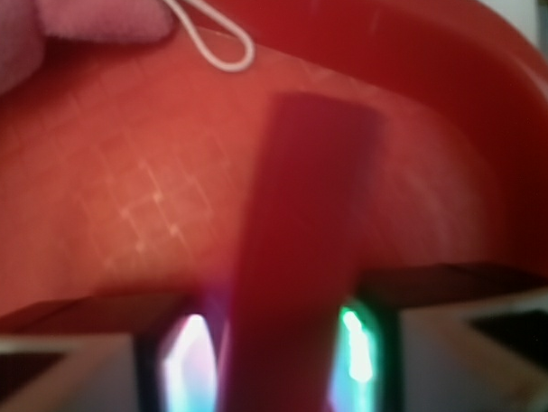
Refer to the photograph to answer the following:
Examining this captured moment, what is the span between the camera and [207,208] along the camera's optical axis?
0.224 feet

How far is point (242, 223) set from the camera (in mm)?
68

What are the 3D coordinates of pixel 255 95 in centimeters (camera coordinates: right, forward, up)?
(-0.4, 6.9, 2.6)

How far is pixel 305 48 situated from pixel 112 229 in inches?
2.41

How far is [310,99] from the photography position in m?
0.070

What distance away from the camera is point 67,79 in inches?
2.66

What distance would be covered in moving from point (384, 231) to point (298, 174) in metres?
0.024

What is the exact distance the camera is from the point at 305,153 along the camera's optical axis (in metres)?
0.069

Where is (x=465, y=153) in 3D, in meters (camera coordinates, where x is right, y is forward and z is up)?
(0.046, 0.070, 0.013)

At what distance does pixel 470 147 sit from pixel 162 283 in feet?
0.259

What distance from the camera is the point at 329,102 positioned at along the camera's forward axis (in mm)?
70

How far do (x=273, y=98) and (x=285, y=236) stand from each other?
0.032 metres

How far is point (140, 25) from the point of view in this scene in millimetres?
62

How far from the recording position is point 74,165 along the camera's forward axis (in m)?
0.067

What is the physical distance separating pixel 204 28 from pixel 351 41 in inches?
1.35

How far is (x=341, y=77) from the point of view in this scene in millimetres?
70

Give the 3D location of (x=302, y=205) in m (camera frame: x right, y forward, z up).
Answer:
(0.007, 0.068, 0.000)

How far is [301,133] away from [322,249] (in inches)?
1.07
